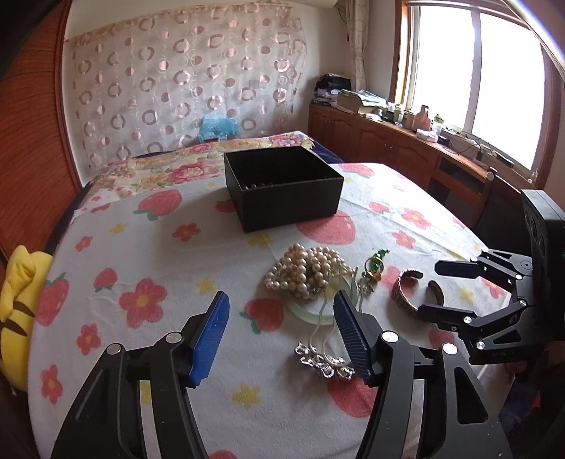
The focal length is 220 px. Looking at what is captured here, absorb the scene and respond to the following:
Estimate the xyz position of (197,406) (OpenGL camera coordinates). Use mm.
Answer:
(-59, -117, -111)

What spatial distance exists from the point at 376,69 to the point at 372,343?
7.687ft

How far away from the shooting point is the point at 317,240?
0.815 ft

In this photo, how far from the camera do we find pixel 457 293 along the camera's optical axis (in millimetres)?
192

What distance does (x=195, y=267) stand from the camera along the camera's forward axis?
0.683 feet

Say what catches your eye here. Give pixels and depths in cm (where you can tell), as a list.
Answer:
- silver cuff bracelet (408,287)
- yellow cushion (17,311)
- wooden cabinet (405,149): 118.8 cm
- bed (212,155): 117.1 cm
- black open box (283,186): 22.6 cm
- silver hair comb (325,361): 14.2 cm

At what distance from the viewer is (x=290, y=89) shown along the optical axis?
1.79 m

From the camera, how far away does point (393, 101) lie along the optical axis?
1479 millimetres

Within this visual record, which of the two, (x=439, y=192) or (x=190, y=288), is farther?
(x=439, y=192)

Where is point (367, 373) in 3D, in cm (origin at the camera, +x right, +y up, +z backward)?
(3.0, -4.7, -6.2)

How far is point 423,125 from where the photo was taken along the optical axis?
3.870ft

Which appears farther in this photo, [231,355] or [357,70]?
[357,70]

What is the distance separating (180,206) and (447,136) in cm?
174.9

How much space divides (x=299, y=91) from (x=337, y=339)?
7.658 ft

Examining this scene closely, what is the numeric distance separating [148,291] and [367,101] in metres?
1.87

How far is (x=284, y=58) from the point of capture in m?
1.55

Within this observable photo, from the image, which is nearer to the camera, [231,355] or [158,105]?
[231,355]

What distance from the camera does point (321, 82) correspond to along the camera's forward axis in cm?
178.0
